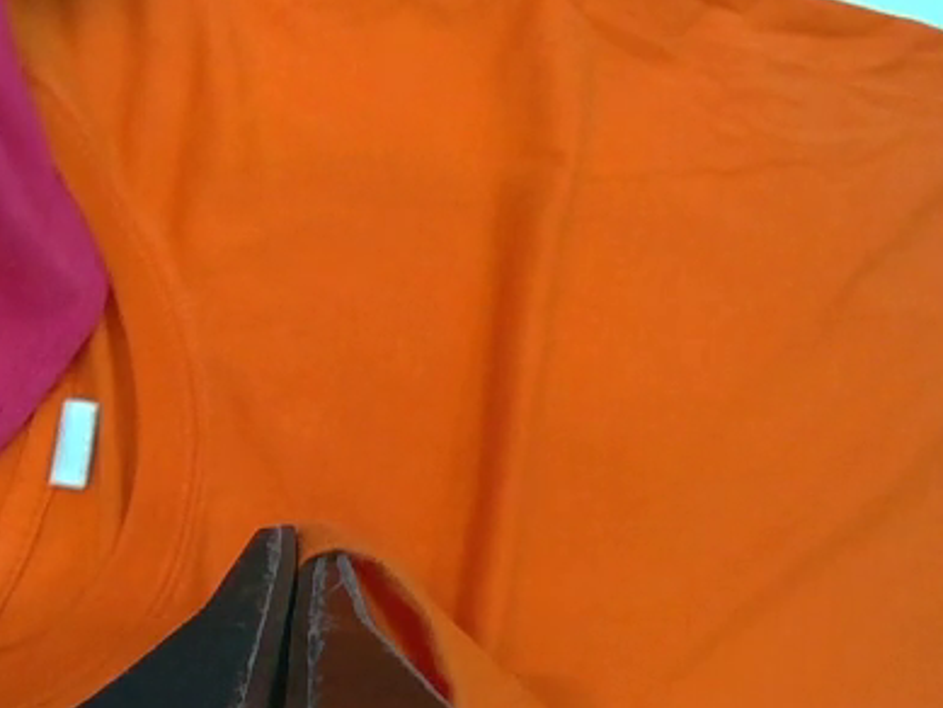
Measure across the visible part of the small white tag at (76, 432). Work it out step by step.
Real size ≈ 2.6 cm
Endpoints: (67, 488), (82, 402)
Size in the image = √((82 - 67)² + (488 - 402)²) = 87 px
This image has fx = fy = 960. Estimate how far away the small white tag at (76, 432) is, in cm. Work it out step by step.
Distance = focal length × real size / size in the image = 960 × 2.6 / 87 = 28.7 cm
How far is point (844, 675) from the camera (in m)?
0.325
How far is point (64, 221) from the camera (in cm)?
26.5
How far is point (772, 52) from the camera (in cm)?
36.0
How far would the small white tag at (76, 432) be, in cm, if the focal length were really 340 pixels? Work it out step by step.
Distance = focal length × real size / size in the image = 340 × 2.6 / 87 = 10.2 cm
